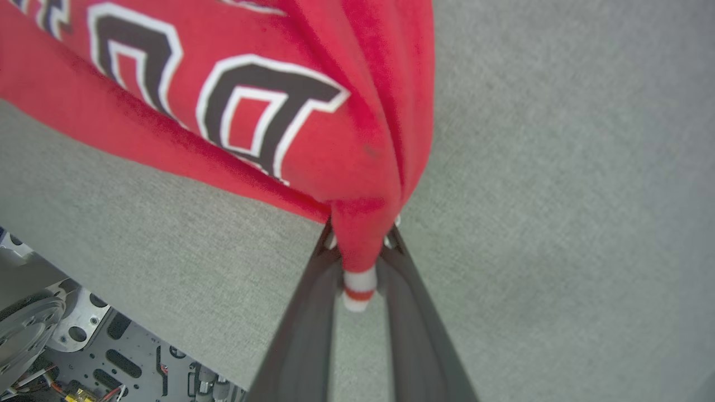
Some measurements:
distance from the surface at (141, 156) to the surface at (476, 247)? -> 169 mm.
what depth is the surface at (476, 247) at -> 139 mm.
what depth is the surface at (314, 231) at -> 134 mm.
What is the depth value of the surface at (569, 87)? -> 128 mm.
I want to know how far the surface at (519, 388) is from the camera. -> 161 mm.
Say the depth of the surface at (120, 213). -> 134 mm.
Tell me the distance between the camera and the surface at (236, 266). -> 139 mm.
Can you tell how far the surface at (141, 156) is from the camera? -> 125 mm.
